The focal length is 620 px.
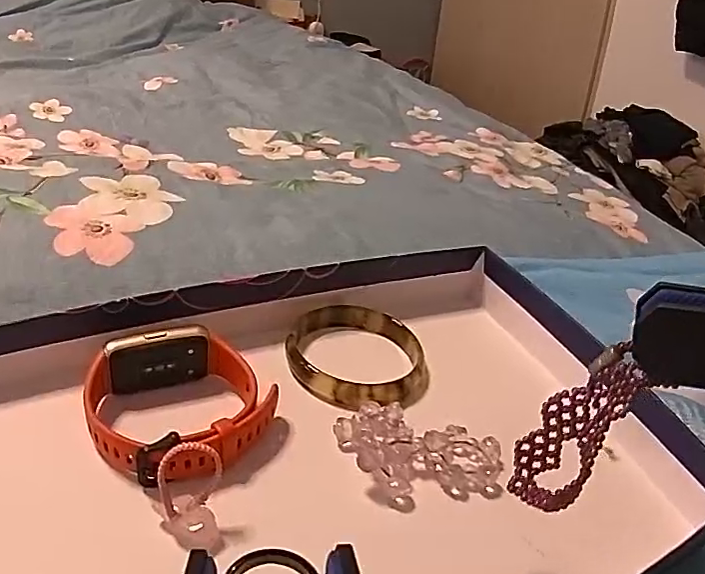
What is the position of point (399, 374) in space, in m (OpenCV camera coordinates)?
(0.021, 0.039, 0.273)

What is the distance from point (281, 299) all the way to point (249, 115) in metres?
0.710

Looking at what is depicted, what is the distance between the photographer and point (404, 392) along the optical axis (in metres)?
0.257

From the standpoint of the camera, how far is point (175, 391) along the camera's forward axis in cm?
24.0

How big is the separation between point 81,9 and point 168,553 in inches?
68.24

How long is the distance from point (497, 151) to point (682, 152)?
0.975 m

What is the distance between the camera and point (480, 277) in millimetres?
334

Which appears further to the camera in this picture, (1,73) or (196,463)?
(1,73)

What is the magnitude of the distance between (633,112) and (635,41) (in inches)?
11.74

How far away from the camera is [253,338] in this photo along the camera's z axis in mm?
274

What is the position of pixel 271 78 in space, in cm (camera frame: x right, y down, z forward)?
(-14.2, -40.1, 112.2)

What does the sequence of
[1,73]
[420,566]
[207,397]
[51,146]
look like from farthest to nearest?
[1,73], [51,146], [207,397], [420,566]

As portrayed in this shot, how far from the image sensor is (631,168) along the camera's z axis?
60.57 inches

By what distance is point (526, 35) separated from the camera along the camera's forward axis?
6.982ft

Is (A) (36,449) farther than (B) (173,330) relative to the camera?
No

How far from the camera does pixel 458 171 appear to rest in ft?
2.629

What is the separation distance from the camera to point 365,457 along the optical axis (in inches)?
8.74

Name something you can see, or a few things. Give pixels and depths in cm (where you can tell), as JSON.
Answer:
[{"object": "purple beaded bracelet", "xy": [571, 441]}, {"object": "shallow white tray", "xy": [22, 526], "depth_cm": 17.3}, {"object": "pink charm", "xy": [192, 506], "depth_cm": 18.3}, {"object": "orange smartwatch", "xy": [162, 406], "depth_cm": 23.2}, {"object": "clear bead bracelet", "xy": [416, 456]}, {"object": "tortoiseshell bangle", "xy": [356, 366]}]
